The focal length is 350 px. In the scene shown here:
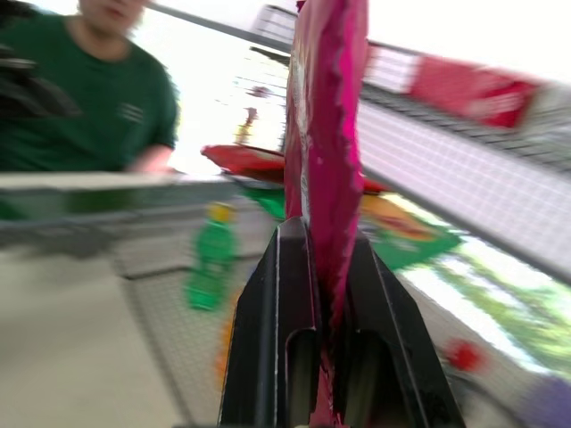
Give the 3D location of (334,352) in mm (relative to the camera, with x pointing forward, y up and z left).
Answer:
(67, -27, -10)

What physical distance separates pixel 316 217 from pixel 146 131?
92.0cm

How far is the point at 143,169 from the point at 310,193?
3.089 feet

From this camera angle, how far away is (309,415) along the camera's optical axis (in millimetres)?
64

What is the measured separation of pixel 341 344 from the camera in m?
0.07

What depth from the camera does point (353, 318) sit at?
0.06 metres

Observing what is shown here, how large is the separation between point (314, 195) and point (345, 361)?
0.03m

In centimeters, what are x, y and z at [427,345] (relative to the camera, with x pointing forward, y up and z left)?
(6.1, -2.3, -2.6)

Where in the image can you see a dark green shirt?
(89,99)

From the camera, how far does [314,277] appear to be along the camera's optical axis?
2.52 inches

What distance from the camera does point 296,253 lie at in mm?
69

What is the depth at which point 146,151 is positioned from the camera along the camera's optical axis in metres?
0.93

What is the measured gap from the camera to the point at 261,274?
69 millimetres

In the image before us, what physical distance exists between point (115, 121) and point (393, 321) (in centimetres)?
91.4

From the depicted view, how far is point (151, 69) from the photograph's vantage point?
87.0 cm
